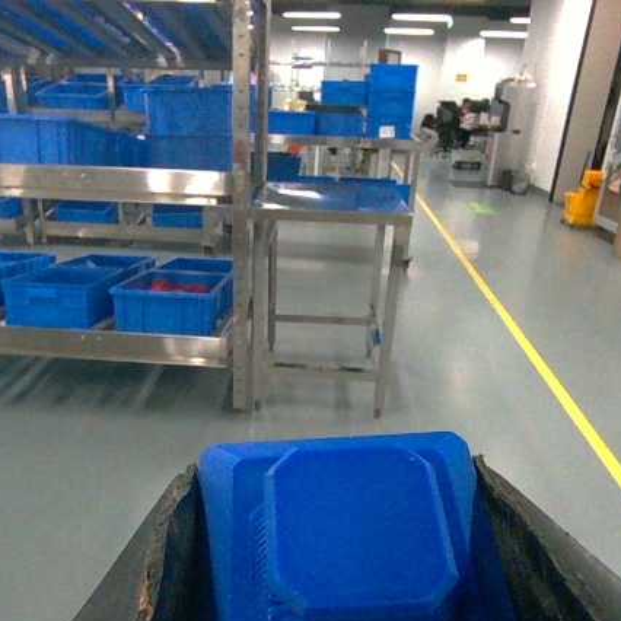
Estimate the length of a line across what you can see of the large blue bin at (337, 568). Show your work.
Actual span ≈ 3.5 cm
Endpoints: (214, 571), (473, 566)
Span in pixels = √((473 - 214)² + (571 - 566)²) = 259 px
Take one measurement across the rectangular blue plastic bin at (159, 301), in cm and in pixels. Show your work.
Actual span ≈ 35.1 cm
Endpoints: (114, 299), (218, 305)
Span in pixels = √((218 - 114)² + (305 - 299)²) = 104 px
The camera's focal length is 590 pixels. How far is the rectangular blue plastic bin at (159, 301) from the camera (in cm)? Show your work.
Distance from the camera = focal length · actual span / span in pixels = 590 · 35.1 / 104 = 199.1 cm
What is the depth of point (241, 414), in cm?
226.9
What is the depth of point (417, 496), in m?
0.079
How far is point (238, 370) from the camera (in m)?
2.187
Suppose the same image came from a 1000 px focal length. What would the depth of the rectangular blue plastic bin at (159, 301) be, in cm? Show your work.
Distance from the camera = focal length · actual span / span in pixels = 1000 · 35.1 / 104 = 337.5 cm
